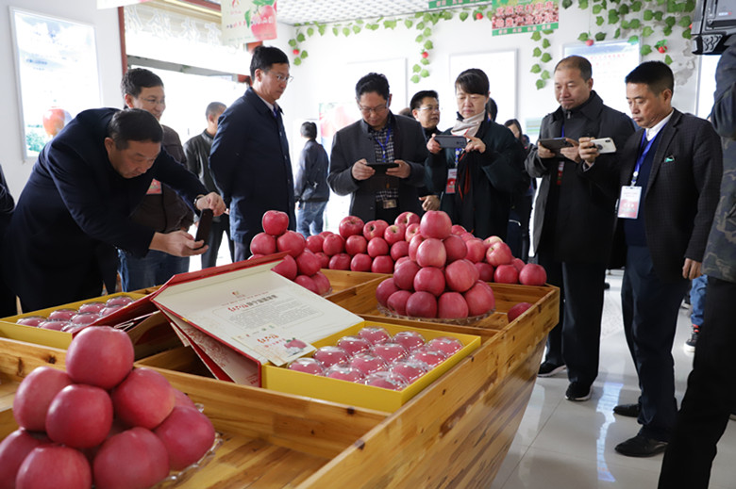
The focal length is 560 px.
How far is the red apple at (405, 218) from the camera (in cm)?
251.6
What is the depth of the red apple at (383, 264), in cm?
233.0
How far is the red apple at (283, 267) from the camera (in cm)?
190.2
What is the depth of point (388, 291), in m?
1.852
